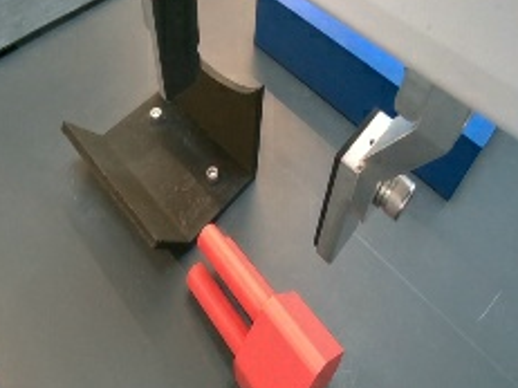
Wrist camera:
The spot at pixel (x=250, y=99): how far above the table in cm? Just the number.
6.4

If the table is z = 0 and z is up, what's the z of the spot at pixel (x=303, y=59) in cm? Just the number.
2.0

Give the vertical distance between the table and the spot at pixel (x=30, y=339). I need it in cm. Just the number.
0.0

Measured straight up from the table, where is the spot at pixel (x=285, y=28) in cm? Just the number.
3.3

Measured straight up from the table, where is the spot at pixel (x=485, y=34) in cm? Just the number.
20.0

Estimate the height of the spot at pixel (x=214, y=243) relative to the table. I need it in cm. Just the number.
3.9

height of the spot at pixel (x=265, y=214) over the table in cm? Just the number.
0.0

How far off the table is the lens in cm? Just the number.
23.3

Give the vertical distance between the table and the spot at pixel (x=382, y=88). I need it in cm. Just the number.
4.1

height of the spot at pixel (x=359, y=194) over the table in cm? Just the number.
14.4

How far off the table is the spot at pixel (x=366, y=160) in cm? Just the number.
15.3

